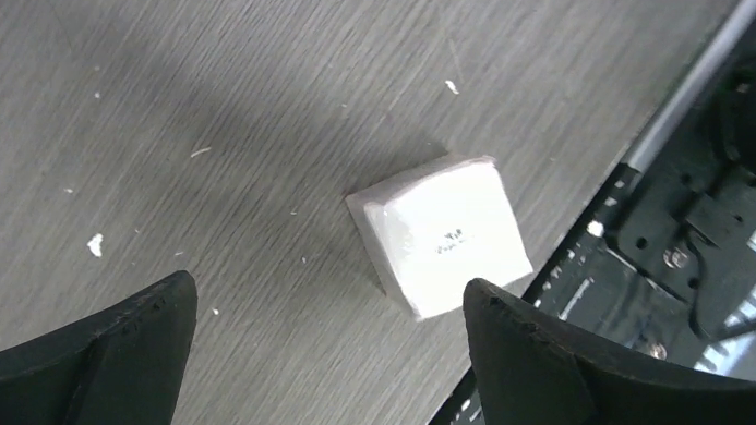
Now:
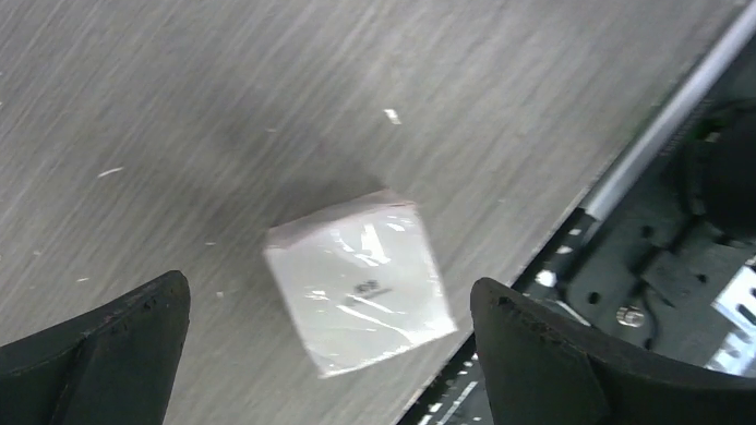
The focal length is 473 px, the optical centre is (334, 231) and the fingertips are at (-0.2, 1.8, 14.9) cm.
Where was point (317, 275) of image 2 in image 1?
[409, 227]
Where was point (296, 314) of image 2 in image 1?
[391, 264]
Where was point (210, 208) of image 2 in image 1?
[292, 180]
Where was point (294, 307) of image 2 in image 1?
[389, 258]
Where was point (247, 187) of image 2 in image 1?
[324, 159]
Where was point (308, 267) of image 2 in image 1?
[401, 220]
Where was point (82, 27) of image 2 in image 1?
[171, 19]
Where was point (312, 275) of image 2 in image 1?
[404, 227]
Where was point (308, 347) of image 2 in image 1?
[402, 293]
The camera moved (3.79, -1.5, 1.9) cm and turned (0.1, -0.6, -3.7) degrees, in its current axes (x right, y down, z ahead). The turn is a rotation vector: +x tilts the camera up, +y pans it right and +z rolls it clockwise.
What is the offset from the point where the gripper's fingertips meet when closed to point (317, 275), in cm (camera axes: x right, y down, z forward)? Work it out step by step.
Same point in image 1: (409, 227)
Lens distortion: small
Without the rotation = (409, 227) rotated by (-0.1, 0.6, 3.7) degrees = (414, 233)
Parallax in x = 414 - 317 = 97 px
Pixels from centre = 414 - 334 = 80 px
Depth = (focal length × move right - pixels from centre × move ahead) / parallax = (473 × 3.79 - 80 × 1.9) / 97 = (1792.67 - 152) / 97 = 1640.67 / 97 = 16.9 cm
Right of the camera = (x - centre x) × depth / focal length = (317 - 334) × 16.9 / 473 = -0.6 cm
Down from the camera = (y - centre y) × depth / focal length = (275 - 231) × 16.9 / 473 = 1.6 cm
Offset = (right, down, depth) - fingertips = (-0.6, 1.6, 16.9) - (-0.2, 1.8, 14.9) = (-0.4, -0.2, 2.0) cm
Would the fingertips close on that exact spot? maybe
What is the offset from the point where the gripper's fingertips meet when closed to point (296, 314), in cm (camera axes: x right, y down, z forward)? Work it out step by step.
Same point in image 1: (391, 264)
Lens distortion: small
Without the rotation = (391, 264) rotated by (-0.1, 0.6, 3.7) degrees = (394, 269)
Parallax in x = 394 - 296 = 98 px
Pixels from centre = 394 - 334 = 60 px
Depth = (focal length × move right - pixels from centre × move ahead) / parallax = (473 × 3.79 - 60 × 1.9) / 98 = (1792.67 - 114) / 98 = 1678.67 / 98 = 17.1 cm
Right of the camera = (x - centre x) × depth / focal length = (296 - 334) × 17.1 / 473 = -1.4 cm
Down from the camera = (y - centre y) × depth / focal length = (314 - 231) × 17.1 / 473 = 3.0 cm
Offset = (right, down, depth) - fingertips = (-1.4, 3.0, 17.1) - (-0.2, 1.8, 14.9) = (-1.2, 1.2, 2.2) cm
Would the fingertips close on that exact spot? no
